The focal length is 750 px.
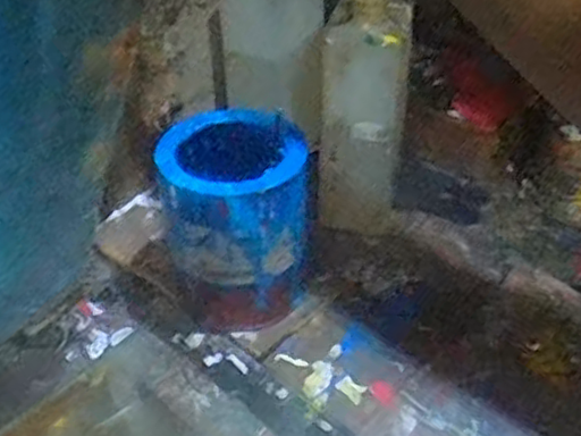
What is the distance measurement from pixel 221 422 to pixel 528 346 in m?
0.241

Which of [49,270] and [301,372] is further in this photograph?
[301,372]

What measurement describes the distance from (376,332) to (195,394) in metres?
0.149

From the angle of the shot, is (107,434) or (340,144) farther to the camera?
(340,144)

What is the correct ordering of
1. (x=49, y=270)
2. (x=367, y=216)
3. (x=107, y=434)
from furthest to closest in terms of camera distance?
(x=367, y=216)
(x=107, y=434)
(x=49, y=270)

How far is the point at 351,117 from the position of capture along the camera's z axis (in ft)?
1.976

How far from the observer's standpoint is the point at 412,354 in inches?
23.06

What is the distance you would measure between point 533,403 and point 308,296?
0.186 m

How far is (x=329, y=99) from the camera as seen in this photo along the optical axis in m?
0.603

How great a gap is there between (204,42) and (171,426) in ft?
1.259

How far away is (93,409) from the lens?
0.555 metres

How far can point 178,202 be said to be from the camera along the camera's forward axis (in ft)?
1.735

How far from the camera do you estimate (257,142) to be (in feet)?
1.902

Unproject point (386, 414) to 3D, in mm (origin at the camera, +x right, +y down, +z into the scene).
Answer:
(68, 140, 547)

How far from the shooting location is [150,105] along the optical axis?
2.404ft

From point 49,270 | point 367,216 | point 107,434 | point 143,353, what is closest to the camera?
point 49,270

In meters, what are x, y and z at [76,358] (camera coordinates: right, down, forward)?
(-0.165, 0.107, 0.582)

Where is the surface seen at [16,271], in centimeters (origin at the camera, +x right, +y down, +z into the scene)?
(-16.2, 3.2, 44.2)

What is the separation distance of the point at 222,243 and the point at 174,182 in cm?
5.6

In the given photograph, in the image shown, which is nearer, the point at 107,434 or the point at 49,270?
the point at 49,270

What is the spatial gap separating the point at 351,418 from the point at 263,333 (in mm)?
96

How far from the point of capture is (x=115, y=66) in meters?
0.338

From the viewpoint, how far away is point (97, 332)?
23.70 inches
